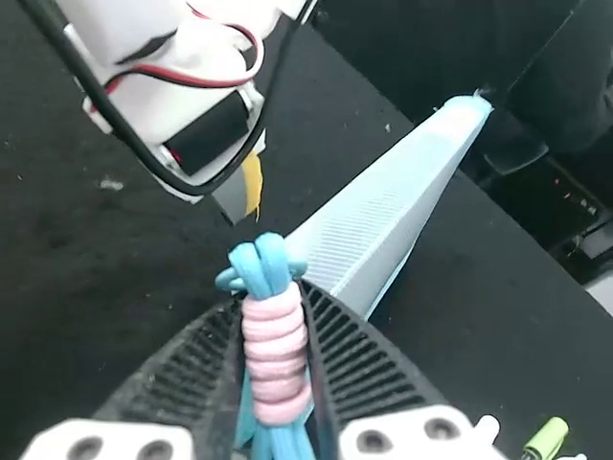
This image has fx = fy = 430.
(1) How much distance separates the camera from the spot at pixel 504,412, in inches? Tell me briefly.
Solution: From the viewpoint of this photo, the spot at pixel 504,412 is 10.9 inches away.
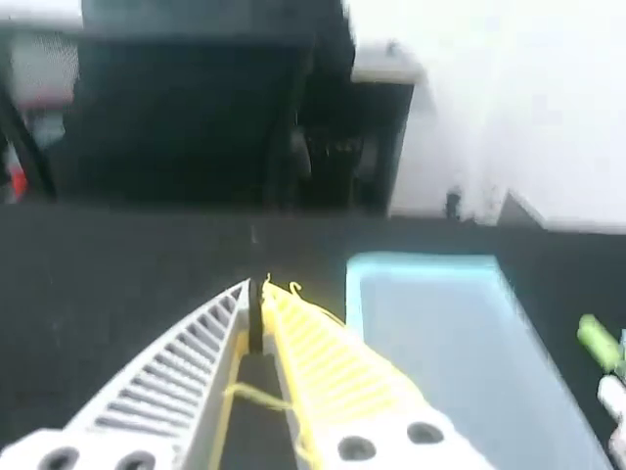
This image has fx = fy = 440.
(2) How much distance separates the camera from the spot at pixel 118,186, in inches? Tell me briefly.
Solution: From the viewpoint of this photo, the spot at pixel 118,186 is 31.2 inches away.
